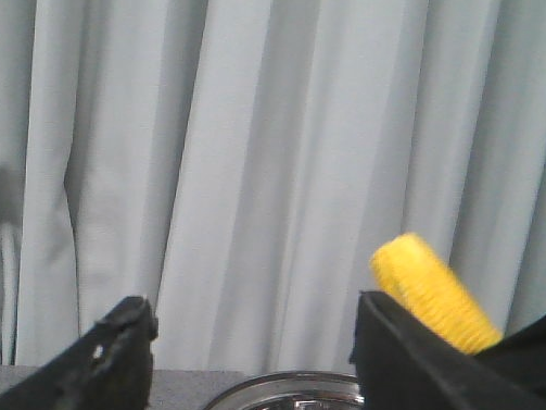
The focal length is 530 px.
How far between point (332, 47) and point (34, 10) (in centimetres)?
35.0

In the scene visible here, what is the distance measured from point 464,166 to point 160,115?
40.3cm

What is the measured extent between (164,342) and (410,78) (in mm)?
462

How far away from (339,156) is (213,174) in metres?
0.163

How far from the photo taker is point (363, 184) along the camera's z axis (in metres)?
0.690

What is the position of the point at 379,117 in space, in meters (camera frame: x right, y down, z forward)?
(0.133, -0.108, 0.674)

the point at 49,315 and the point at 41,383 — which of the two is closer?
the point at 41,383

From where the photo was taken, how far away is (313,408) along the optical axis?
1.487ft

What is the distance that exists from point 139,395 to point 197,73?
0.596 meters

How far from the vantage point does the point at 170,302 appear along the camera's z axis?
686 mm

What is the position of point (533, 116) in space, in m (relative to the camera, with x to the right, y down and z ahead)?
(0.353, -0.119, 0.745)

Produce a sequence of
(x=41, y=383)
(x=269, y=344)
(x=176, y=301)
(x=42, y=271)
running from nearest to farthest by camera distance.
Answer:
(x=41, y=383) → (x=42, y=271) → (x=176, y=301) → (x=269, y=344)

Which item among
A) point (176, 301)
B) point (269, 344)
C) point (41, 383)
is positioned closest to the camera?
point (41, 383)

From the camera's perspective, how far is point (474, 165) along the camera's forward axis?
0.764 metres

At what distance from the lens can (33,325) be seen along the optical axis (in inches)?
25.81

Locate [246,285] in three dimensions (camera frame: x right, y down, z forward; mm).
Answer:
(-34, 106, 703)

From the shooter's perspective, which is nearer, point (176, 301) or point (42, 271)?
point (42, 271)

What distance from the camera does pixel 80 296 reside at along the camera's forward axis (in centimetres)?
68.2

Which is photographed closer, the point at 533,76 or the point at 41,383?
the point at 41,383

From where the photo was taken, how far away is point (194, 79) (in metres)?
0.656

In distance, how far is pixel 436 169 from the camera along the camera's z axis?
730 millimetres

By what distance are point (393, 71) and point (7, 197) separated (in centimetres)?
49.2

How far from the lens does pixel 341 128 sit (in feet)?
2.242
